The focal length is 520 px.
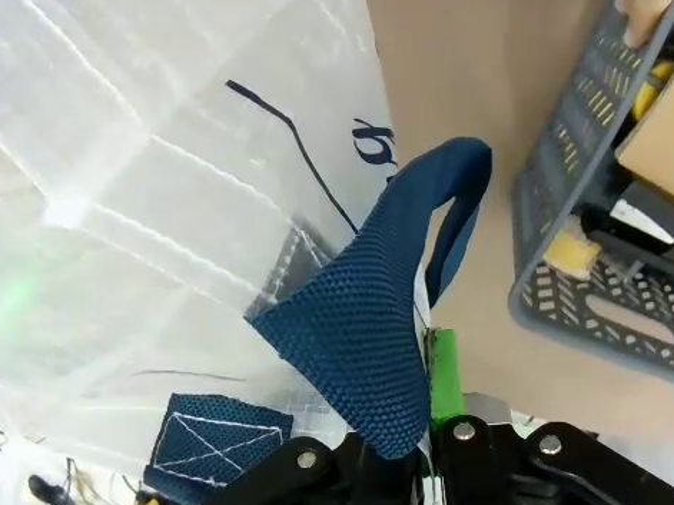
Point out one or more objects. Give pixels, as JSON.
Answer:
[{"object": "basket", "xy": [661, 326]}]

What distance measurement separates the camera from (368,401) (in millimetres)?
91

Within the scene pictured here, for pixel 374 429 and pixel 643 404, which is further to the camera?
pixel 643 404

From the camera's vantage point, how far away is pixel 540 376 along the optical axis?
1.512 ft

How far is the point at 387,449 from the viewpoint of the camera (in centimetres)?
9.2

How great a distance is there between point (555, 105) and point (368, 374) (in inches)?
12.30

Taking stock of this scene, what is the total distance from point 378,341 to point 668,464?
0.595m

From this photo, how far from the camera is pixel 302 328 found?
0.093 meters

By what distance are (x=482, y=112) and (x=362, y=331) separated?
0.299 meters

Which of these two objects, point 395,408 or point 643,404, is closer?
point 395,408

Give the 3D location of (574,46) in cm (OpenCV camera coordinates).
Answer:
(16.1, -14.2, 31.3)

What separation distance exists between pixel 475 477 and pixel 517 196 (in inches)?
12.17

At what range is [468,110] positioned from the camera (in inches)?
13.98

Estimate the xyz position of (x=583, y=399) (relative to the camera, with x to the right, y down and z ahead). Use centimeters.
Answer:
(24.3, 14.7, 46.6)

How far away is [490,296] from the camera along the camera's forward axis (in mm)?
428

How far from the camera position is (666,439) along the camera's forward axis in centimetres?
47.2

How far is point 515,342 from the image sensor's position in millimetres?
447
